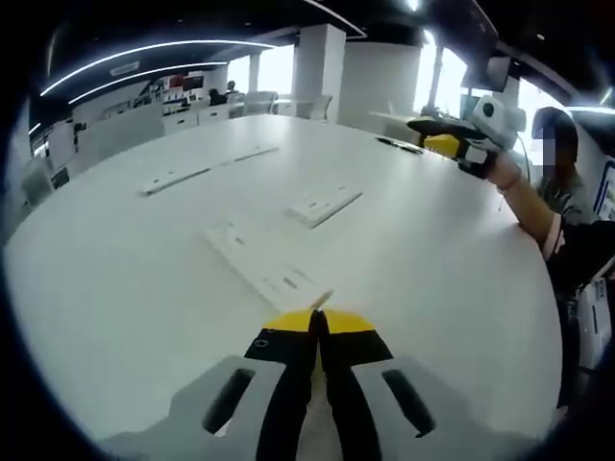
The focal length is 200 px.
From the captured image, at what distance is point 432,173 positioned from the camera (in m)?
0.46

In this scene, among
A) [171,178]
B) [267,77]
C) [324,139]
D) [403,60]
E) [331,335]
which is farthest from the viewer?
[267,77]

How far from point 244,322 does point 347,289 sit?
0.09 metres

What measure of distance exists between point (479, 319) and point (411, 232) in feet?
0.45

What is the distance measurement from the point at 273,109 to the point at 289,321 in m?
3.69

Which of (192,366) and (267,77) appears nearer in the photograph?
(192,366)

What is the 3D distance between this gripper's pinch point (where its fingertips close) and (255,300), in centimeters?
5.0

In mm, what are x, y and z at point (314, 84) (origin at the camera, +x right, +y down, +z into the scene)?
(-55, -3309, 3943)

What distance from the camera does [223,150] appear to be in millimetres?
446

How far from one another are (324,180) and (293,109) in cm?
379.2

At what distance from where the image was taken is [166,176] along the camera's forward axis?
32.0 cm

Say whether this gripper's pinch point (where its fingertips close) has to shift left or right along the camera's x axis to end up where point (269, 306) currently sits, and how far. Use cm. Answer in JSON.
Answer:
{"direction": "left", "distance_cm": 3.3}

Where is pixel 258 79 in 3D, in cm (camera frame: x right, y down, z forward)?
(-162.9, -411.2, 448.3)

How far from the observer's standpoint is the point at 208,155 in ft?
1.36

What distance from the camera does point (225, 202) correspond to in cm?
25.4

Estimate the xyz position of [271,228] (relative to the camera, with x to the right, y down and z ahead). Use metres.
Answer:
(-0.049, 0.002, 0.218)

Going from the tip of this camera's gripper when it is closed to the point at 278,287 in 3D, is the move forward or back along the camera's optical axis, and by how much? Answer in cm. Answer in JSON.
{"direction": "forward", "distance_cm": 3.3}

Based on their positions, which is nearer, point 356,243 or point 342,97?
point 356,243

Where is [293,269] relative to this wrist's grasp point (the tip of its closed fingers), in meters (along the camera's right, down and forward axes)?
(-0.018, -0.013, 0.050)

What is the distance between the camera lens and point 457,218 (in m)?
0.28

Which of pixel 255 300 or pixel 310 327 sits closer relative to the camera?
pixel 310 327

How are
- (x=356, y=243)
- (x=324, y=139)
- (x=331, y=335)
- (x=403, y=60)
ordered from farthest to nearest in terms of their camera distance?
(x=403, y=60), (x=324, y=139), (x=356, y=243), (x=331, y=335)

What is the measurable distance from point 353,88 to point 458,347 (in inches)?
207.28

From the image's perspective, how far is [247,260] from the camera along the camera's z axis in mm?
176

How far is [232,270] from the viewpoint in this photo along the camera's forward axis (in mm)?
166

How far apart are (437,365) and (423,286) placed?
7.9cm

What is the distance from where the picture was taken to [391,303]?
0.15 meters
